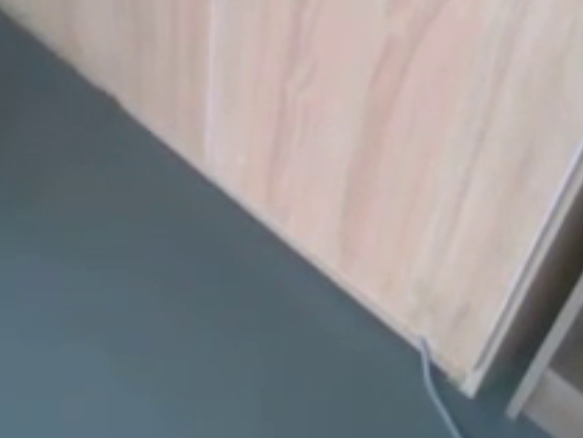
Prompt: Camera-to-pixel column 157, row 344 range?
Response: 103.0 cm

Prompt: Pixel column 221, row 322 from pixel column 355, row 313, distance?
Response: 15.4 cm

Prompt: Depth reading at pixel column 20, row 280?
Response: 105.4 cm

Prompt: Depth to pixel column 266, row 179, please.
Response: 103.7 cm

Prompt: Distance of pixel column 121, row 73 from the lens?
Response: 111.3 cm

